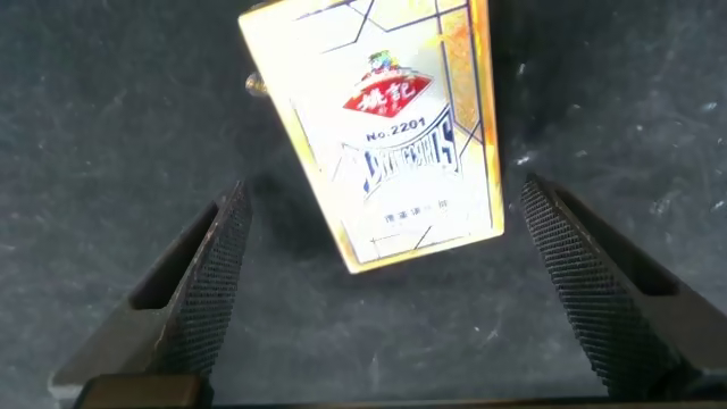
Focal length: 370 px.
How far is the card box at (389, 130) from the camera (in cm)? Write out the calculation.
Real size ≈ 6.2 cm
Opposite edges: (291, 138), (495, 122)
Apparent size = √((495 − 291)² + (138 − 122)²) = 205 px
Distance from the camera = focal length × real size / apparent size = 370 × 6.2 / 205 = 11.2 cm
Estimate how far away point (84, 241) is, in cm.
14.3
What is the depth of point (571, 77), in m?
0.123
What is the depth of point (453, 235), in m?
0.136
